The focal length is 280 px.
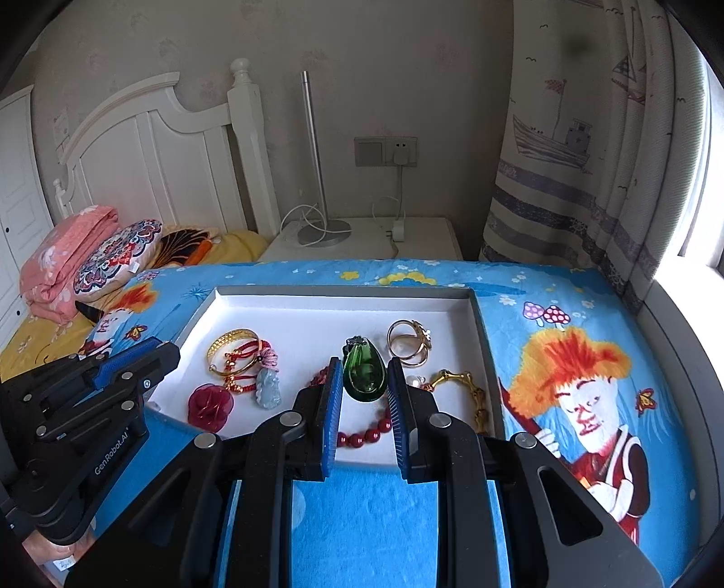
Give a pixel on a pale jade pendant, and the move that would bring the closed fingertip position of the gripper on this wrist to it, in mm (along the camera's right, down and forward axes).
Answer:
(268, 389), offset (-79, 38, 82)

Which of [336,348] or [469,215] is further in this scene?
[469,215]

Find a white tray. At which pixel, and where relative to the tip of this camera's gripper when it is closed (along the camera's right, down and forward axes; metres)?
[281,312], offset (-0.093, -0.021, 0.171)

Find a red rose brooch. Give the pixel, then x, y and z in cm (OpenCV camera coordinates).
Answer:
[211,406], at (-12.4, 8.7, 18.9)

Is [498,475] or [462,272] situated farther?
[462,272]

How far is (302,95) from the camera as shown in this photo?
0.624m

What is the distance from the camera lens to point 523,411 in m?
0.189

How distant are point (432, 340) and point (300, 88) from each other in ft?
2.514

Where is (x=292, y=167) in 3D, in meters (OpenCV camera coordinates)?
(-0.217, -0.401, 0.768)

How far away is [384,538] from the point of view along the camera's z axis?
0.426ft

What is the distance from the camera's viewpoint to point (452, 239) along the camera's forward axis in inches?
28.05

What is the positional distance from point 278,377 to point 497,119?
81.1 cm

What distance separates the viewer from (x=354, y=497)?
0.505 ft

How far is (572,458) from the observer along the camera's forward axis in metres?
0.145

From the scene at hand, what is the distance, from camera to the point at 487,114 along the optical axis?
0.595 m

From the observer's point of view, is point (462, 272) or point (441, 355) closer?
point (441, 355)

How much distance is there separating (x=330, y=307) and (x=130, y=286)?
1.335 ft

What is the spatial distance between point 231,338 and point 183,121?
834mm

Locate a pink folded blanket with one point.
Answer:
(68, 253)

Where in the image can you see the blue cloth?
(566, 290)

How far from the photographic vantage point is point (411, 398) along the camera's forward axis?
9.3 cm

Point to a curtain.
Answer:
(588,158)

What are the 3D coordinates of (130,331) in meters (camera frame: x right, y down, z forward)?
(-0.331, 0.046, 0.290)
